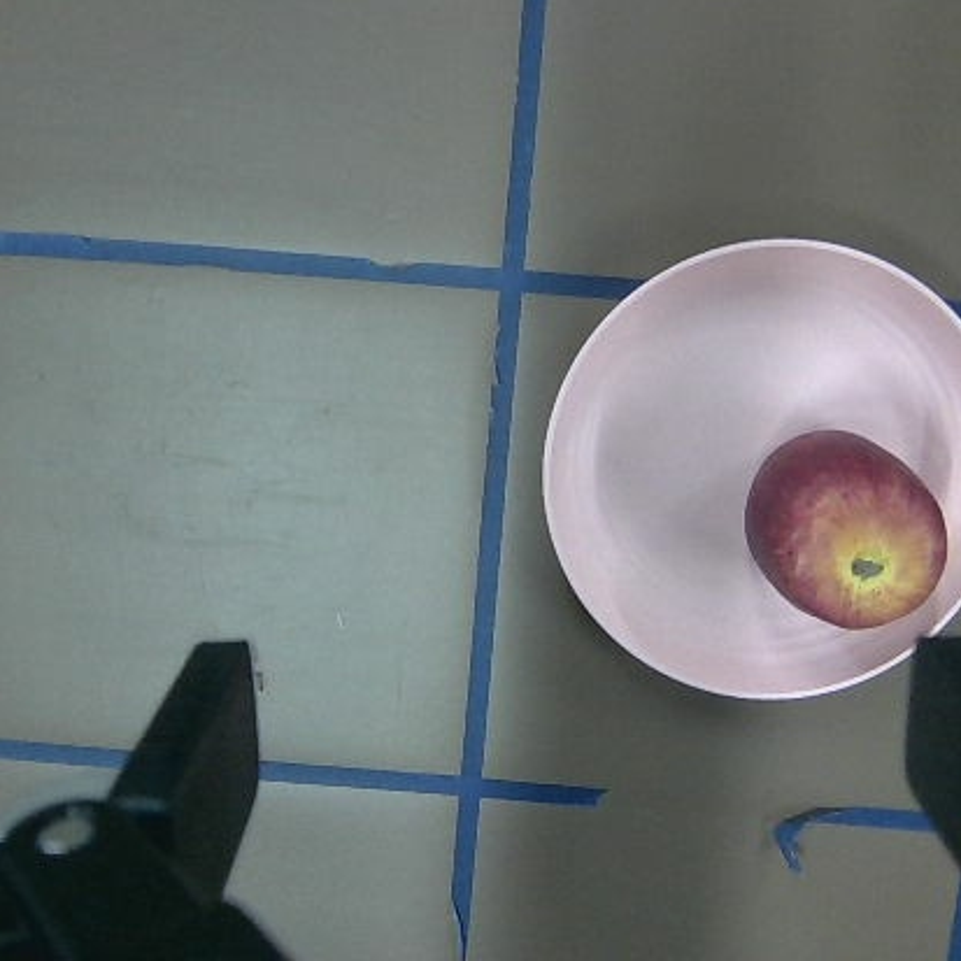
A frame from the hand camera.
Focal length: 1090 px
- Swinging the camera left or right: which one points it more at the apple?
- right
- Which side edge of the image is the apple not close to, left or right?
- left
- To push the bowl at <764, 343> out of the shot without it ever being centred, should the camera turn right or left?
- left
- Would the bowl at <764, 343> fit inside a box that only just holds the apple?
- no
